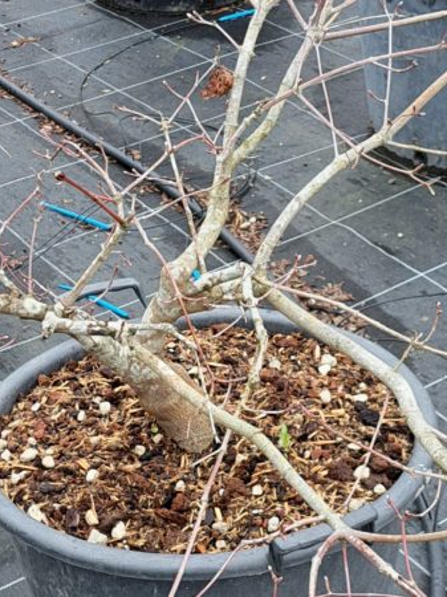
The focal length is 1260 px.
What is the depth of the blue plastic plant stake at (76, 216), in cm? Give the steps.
Edge pixels: (41, 205), (111, 229)
Actual size ≈ 24.5 cm
Apparent size = √((111 − 41)² + (229 − 205)²) = 74 px
Distance = focal length × actual size / apparent size = 1260 × 24.5 / 74 = 417.2 cm
